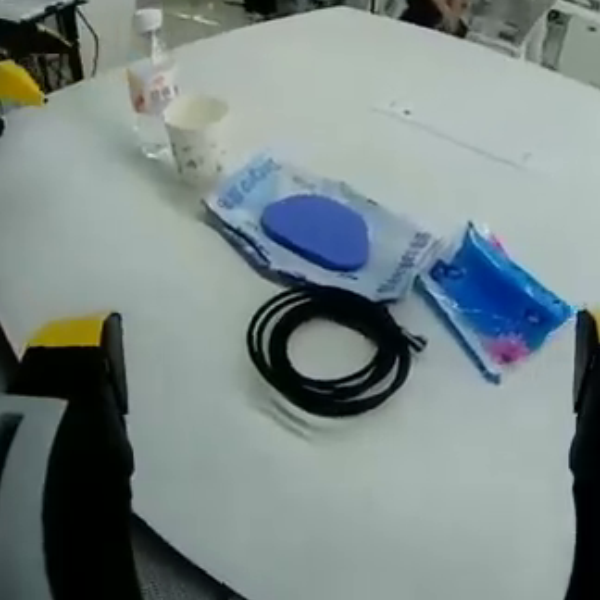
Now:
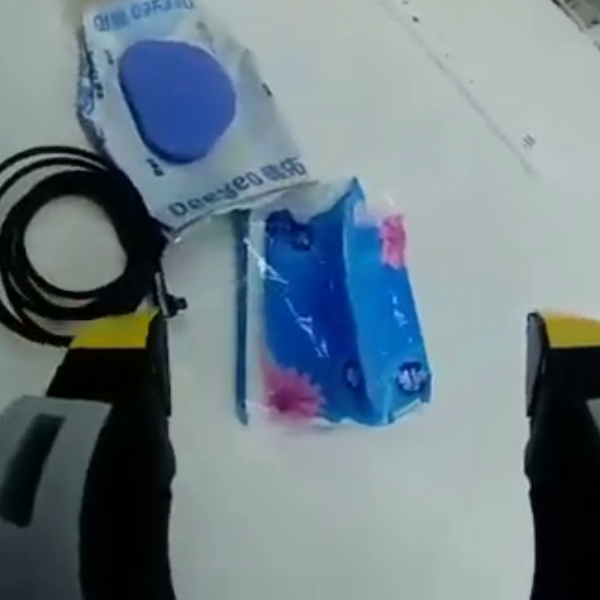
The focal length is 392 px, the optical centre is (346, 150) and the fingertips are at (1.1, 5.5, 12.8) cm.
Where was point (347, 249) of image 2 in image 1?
[490, 257]
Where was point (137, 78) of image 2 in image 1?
[289, 230]
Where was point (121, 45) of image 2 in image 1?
[254, 214]
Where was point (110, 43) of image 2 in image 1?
[245, 216]
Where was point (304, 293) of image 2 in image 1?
[477, 297]
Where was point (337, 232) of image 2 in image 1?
[477, 253]
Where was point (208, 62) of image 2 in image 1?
[322, 200]
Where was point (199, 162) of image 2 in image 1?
[369, 261]
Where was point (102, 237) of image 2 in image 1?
[345, 333]
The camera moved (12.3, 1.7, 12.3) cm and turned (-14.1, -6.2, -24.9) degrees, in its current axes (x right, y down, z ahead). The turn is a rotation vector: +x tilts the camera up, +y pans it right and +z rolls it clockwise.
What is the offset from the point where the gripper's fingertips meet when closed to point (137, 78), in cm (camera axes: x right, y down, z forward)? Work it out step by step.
Same point in image 1: (289, 230)
Lens distortion: too large to triangulate
Estimated depth ≈ 24.4 cm
Right of the camera ≈ -14.6 cm
Down from the camera ≈ -5.0 cm
Offset = (right, down, depth) - fingertips = (-14.6, -5.0, 24.4) - (1.1, 5.5, 12.8) = (-15.7, -10.5, 11.6) cm
Is that point where the fingertips would close? no
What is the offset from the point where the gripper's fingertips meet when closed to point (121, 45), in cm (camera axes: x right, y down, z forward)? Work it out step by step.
Same point in image 1: (254, 214)
Lens distortion: too large to triangulate
Estimated depth ≈ 25.9 cm
Right of the camera ≈ -17.4 cm
Down from the camera ≈ -8.1 cm
Offset = (right, down, depth) - fingertips = (-17.4, -8.1, 25.9) - (1.1, 5.5, 12.8) = (-18.5, -13.6, 13.1) cm
Is that point where the fingertips would close? no
